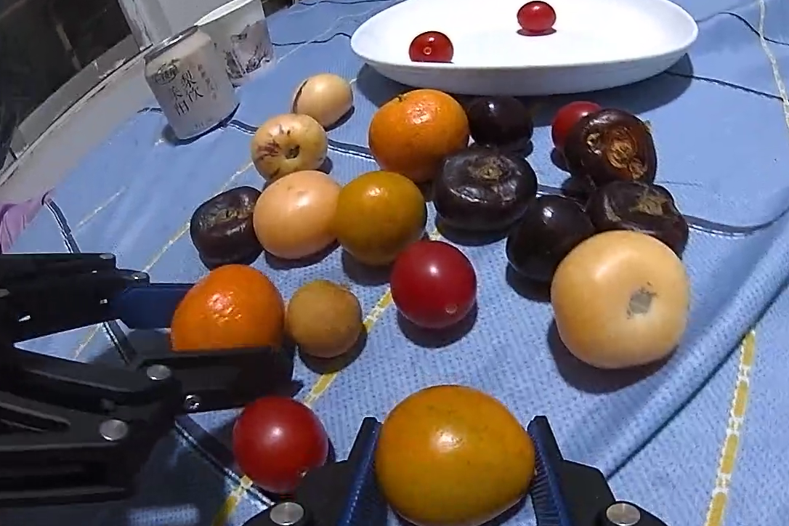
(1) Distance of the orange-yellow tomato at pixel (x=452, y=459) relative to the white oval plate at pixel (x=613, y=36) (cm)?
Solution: 34.2 cm.
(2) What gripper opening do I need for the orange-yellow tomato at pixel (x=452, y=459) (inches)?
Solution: 1.4 in.
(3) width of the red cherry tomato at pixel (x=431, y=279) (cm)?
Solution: 2.9 cm.
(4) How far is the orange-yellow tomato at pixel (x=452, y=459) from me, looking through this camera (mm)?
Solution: 95 mm.
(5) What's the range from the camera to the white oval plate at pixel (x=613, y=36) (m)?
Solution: 0.288 m.
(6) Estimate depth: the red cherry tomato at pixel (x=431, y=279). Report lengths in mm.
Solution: 142 mm.
